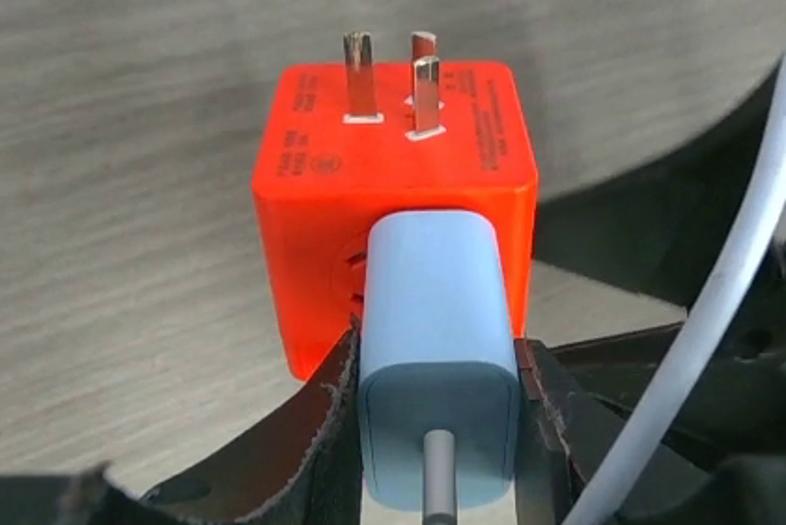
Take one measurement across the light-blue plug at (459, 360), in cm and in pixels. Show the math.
True size ≈ 2.5 cm
Opposite edges: (361, 360), (514, 360)
Size in the image = 514 − 361 = 153 px
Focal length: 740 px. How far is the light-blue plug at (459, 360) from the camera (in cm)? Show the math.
Depth = focal length × true size ÷ size in the image = 740 × 2.5 ÷ 153 = 12.1 cm
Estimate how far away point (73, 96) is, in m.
0.25
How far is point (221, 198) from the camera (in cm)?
27.7
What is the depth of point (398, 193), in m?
0.15
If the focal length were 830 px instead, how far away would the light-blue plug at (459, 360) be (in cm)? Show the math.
Depth = focal length × true size ÷ size in the image = 830 × 2.5 ÷ 153 = 13.6 cm
